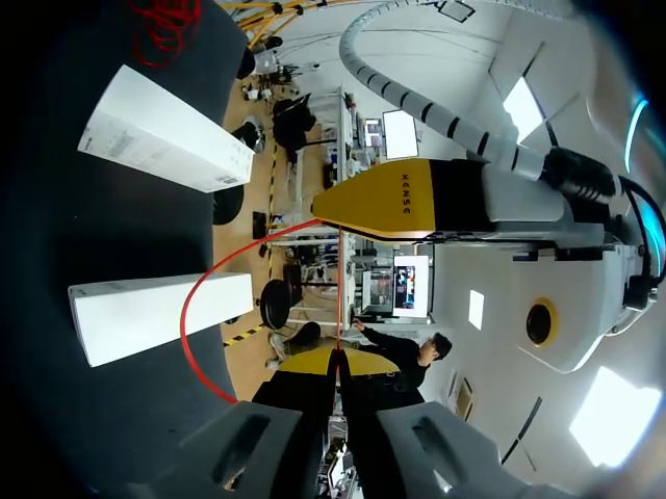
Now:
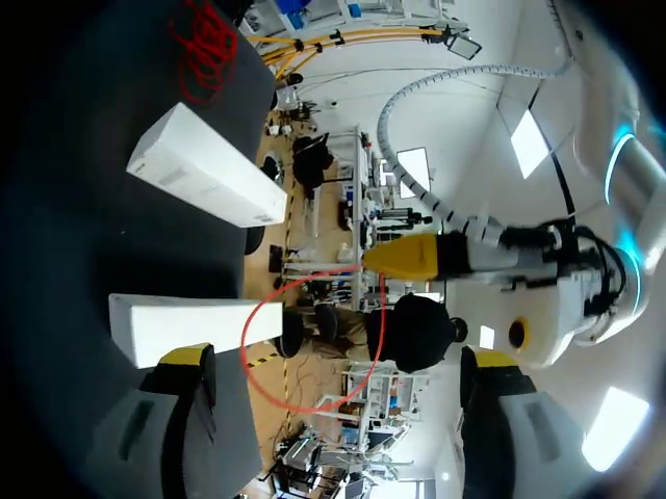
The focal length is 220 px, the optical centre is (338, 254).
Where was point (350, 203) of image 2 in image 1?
[335, 165]
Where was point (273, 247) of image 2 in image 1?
[256, 214]
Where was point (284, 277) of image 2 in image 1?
[269, 243]
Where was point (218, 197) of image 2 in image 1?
[172, 160]
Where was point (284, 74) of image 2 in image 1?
[263, 38]
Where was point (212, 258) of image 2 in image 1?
[176, 230]
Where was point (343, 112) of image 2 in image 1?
[327, 74]
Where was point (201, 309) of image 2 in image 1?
[153, 290]
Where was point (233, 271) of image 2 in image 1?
[201, 243]
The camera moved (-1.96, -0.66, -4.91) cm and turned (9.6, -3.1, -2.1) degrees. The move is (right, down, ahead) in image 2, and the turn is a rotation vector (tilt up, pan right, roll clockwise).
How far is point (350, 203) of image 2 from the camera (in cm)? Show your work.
Same point in image 1: (335, 165)
Lens distortion: small
With the camera's turn undone = (335, 165) rotated by (-9.6, 3.1, 2.1) degrees = (349, 206)
Shift in y = 206 - 203 = 3 px, too small to triangulate
Estimated depth ~ 410.4 cm
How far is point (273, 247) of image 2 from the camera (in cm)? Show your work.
Same point in image 1: (256, 214)
Lens distortion: small
With the camera's turn undone = (256, 214) rotated by (-9.6, 3.1, 2.1) degrees = (271, 249)
Shift in x = 271 - 273 = -2 px, too small to triangulate
Estimated depth ~ 188.9 cm
